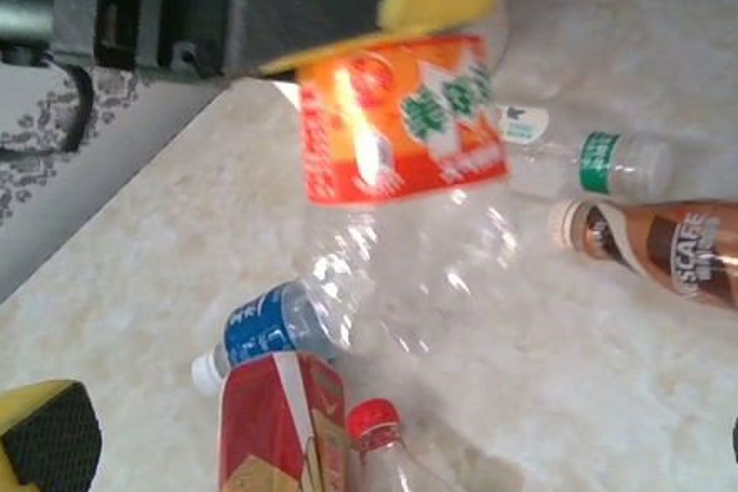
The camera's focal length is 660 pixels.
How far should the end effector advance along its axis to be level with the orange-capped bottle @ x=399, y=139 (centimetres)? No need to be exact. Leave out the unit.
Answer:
9
